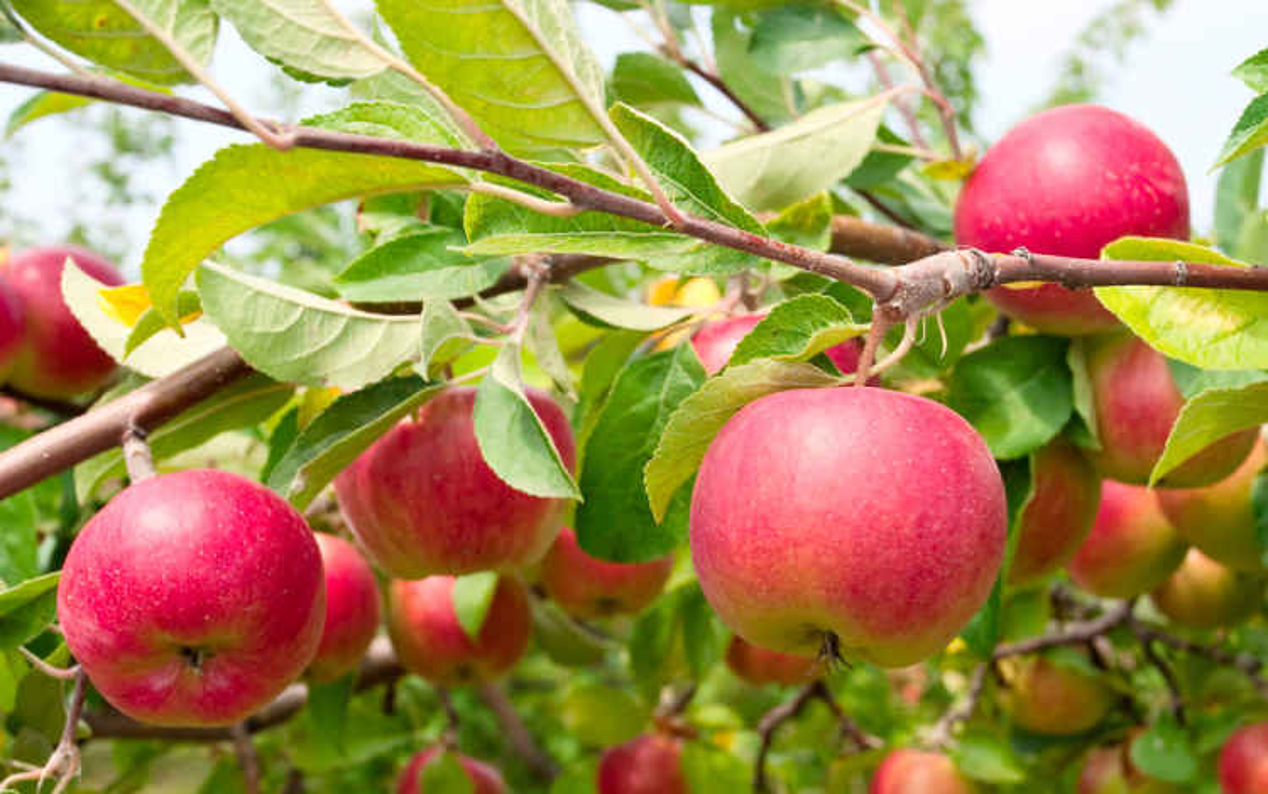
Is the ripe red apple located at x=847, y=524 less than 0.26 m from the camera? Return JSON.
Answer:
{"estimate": false}
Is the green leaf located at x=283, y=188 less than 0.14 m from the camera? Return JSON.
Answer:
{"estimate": false}
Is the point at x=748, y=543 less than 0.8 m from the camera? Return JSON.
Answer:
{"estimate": true}
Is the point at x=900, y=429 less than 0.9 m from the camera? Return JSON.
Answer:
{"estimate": true}
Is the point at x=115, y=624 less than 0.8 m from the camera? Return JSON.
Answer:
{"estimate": true}
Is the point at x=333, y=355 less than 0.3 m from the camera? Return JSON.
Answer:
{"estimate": false}
